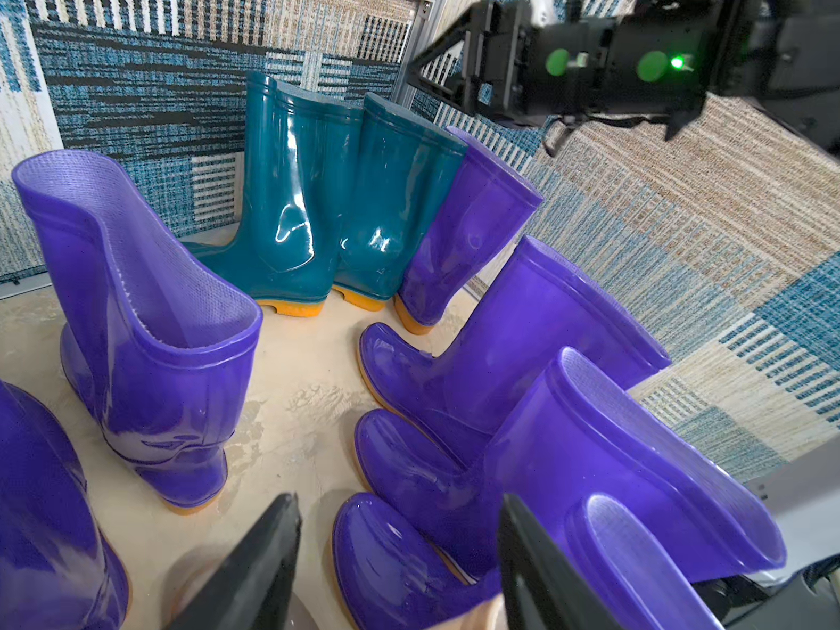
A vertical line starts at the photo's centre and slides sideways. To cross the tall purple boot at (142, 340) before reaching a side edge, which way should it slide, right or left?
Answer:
left
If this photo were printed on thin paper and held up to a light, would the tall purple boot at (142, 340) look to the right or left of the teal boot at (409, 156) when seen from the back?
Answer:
right
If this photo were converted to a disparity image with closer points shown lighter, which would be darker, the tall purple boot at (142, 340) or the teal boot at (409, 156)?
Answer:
the teal boot
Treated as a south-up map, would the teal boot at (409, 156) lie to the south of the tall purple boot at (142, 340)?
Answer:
yes
